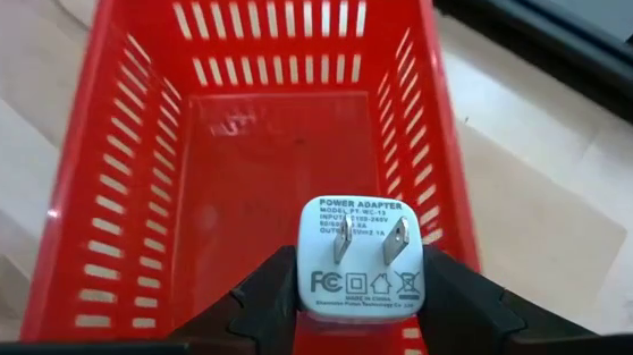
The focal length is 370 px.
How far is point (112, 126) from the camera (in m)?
0.122
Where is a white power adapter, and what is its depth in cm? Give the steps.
Position in the image: (357, 261)
Edges: (297, 258), (422, 258)
Size in the image = 422 - 297 = 125 px
Physical size ≈ 3.2 cm
Distance = focal length · physical size / size in the image = 370 · 3.2 / 125 = 9.5 cm
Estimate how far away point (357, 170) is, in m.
0.166
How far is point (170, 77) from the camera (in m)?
0.158
